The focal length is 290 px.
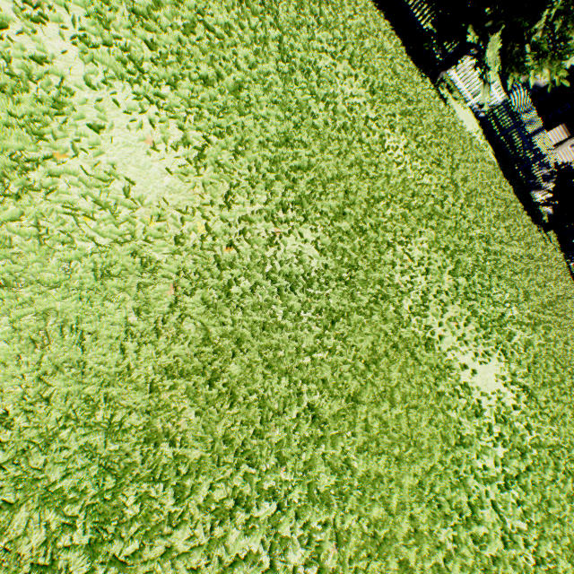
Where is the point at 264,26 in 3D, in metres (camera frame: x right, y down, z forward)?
(-0.38, -4.35, 4.79)

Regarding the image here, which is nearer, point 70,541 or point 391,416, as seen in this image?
point 70,541

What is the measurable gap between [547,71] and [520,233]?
5374 mm

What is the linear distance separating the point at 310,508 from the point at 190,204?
2.93m

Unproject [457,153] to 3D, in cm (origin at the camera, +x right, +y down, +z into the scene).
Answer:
(575, -448, 966)

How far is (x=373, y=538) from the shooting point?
2.70 meters

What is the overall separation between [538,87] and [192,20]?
10033 centimetres

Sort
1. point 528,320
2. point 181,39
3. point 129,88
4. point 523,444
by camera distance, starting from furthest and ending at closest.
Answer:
point 528,320, point 523,444, point 181,39, point 129,88

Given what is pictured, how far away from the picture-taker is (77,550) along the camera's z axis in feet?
5.16

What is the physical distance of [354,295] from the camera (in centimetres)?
375

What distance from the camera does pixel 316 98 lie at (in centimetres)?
499

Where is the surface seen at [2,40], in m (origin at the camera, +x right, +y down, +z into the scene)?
(-2.30, -1.99, 2.31)

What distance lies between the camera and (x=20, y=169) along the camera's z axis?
203 cm

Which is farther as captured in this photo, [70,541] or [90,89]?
[90,89]

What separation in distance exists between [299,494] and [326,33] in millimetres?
8215

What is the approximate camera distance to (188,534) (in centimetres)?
194

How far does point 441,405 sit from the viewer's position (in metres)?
4.08

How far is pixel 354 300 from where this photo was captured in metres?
3.77

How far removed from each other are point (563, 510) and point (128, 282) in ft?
26.0

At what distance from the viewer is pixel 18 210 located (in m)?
2.00

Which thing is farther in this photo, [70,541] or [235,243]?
[235,243]

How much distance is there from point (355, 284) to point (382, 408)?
155cm

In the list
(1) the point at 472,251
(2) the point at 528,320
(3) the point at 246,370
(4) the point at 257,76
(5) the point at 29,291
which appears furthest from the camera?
(2) the point at 528,320
